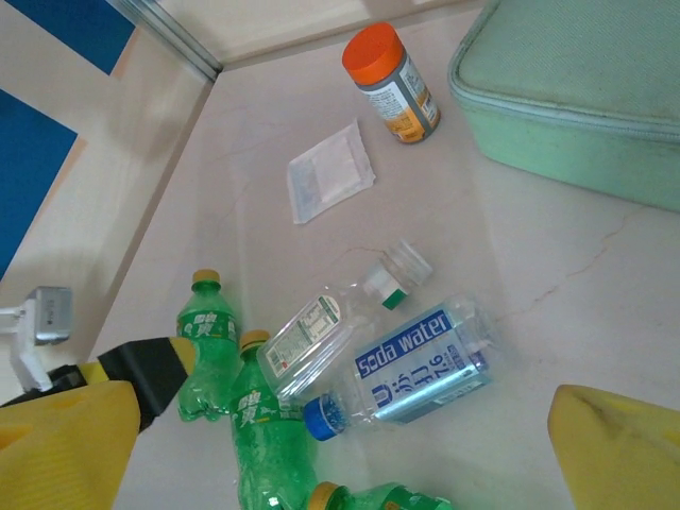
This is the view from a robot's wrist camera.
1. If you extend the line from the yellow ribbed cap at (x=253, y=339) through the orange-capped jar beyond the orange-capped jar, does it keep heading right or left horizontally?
Right
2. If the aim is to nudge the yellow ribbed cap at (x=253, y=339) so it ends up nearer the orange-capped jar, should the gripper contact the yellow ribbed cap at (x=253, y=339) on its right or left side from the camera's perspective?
Left
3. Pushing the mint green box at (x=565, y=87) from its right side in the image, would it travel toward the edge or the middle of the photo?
The middle
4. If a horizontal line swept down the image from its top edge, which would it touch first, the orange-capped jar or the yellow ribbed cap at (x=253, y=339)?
The orange-capped jar
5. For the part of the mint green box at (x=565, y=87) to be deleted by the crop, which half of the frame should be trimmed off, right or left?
Right
